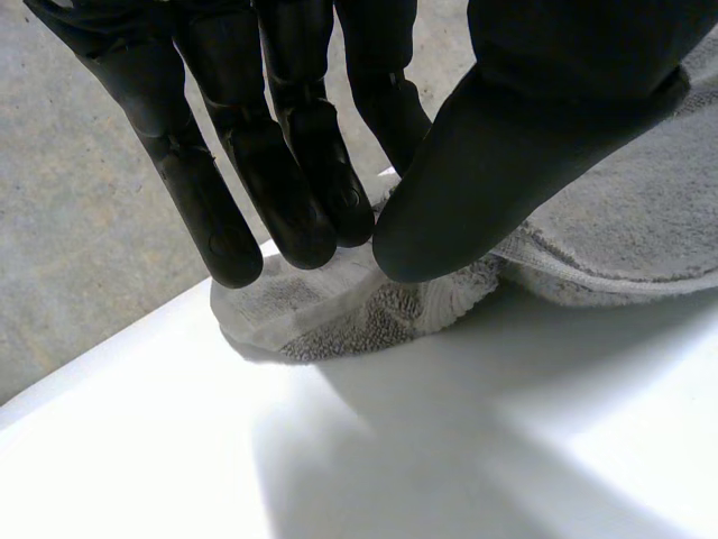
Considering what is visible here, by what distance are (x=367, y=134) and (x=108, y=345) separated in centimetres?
48.0

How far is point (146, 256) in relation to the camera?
61.2 cm

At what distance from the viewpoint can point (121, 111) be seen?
57.1 cm

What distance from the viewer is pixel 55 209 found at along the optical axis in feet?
1.843

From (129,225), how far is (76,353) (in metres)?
0.190

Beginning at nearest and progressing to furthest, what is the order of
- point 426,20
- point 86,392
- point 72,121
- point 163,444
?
1. point 163,444
2. point 86,392
3. point 72,121
4. point 426,20

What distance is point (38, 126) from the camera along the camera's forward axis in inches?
21.27

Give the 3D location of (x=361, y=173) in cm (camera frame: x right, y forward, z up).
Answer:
(0.3, 71.2, 16.1)

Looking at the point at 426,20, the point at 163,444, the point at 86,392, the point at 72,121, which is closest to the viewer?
the point at 163,444

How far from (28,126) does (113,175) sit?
0.345ft

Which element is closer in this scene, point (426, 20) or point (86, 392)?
point (86, 392)

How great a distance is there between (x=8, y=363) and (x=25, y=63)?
0.377 meters

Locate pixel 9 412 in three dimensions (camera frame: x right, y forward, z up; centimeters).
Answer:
(-40.5, 50.5, -16.1)

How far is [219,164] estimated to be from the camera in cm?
62.7

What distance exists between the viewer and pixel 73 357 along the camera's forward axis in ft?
1.960

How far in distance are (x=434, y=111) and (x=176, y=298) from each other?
1.657ft

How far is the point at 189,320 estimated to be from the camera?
18.64 inches

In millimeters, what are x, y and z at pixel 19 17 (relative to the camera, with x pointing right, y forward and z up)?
(-401, 516, 301)

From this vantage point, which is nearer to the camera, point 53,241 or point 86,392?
point 86,392

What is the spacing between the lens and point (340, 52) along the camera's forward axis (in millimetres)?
663

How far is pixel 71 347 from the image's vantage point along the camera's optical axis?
1.954 ft

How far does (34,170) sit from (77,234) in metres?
0.091

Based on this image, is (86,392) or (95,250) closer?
(86,392)
